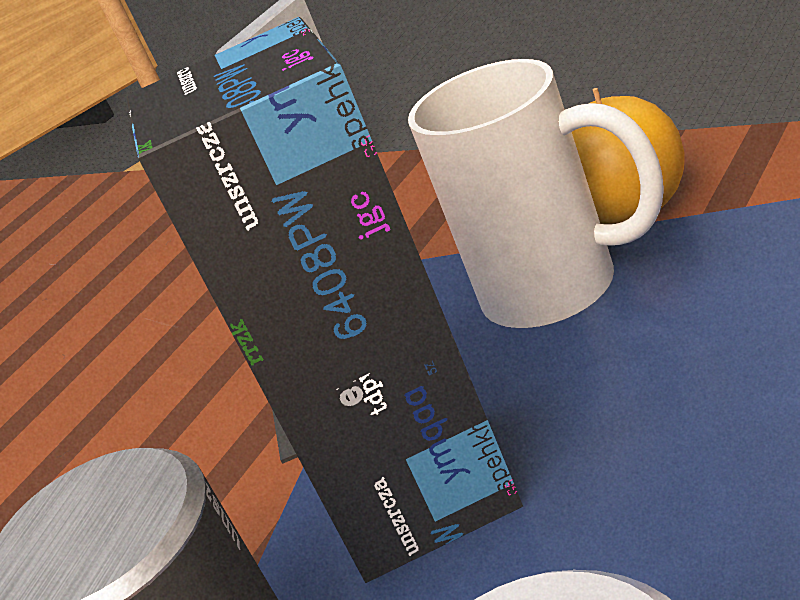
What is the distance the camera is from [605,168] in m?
0.553

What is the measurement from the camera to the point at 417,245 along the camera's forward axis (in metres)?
0.652

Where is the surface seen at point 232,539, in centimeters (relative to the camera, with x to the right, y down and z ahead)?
(-5.1, 7.3, 35.4)

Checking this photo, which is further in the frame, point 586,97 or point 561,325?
point 586,97

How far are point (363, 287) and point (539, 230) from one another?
0.497ft

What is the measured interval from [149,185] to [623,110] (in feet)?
1.436

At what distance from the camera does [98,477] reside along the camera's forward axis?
0.365 m

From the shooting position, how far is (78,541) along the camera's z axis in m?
0.341

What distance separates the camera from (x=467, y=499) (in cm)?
43.9

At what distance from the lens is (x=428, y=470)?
1.404 ft

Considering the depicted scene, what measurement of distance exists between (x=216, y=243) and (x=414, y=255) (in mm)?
66

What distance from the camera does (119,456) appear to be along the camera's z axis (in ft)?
1.216

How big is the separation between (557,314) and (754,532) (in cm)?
16.7

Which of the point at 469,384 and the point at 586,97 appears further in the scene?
the point at 586,97

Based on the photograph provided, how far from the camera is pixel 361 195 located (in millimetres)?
373

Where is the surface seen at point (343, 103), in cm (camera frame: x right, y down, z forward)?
(-1.7, -6.1, 35.8)
